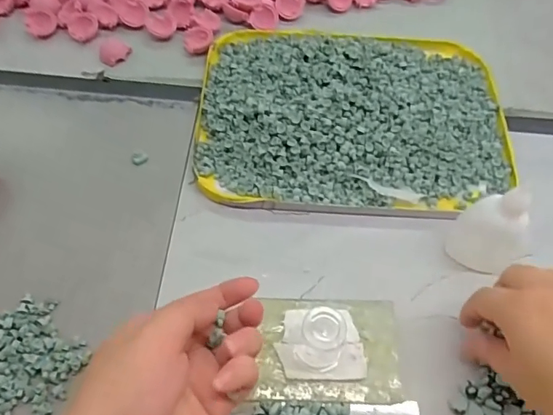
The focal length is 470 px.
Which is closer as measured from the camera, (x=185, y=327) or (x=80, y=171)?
(x=185, y=327)

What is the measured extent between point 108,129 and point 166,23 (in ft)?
0.467

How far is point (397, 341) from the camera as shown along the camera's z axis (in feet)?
1.076

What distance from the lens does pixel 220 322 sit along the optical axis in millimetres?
287

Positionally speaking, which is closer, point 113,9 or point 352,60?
point 352,60

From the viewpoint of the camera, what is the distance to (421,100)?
0.409m

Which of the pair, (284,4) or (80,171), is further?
(284,4)

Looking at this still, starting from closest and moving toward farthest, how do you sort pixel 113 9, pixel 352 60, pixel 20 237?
pixel 20 237 → pixel 352 60 → pixel 113 9

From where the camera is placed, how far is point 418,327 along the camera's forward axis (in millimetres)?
335

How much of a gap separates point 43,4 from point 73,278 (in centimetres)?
30.5

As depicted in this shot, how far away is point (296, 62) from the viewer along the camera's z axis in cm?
43.2

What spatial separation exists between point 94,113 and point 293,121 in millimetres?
181

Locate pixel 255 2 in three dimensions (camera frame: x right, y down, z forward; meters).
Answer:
(-0.022, -0.213, 0.491)

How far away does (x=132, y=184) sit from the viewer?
38.7 cm

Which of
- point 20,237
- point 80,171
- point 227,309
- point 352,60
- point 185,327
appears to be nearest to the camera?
point 185,327

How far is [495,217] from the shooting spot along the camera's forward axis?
0.321m

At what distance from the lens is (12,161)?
1.241ft

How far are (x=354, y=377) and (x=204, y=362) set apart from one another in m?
0.106

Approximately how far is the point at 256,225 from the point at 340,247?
2.71 inches

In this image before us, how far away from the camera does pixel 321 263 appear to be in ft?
1.189

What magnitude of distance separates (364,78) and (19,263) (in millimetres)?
319

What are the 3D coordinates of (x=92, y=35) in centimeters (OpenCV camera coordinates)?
(-18.5, -17.3, 47.3)

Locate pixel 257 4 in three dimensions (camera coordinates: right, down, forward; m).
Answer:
(-0.020, -0.211, 0.491)
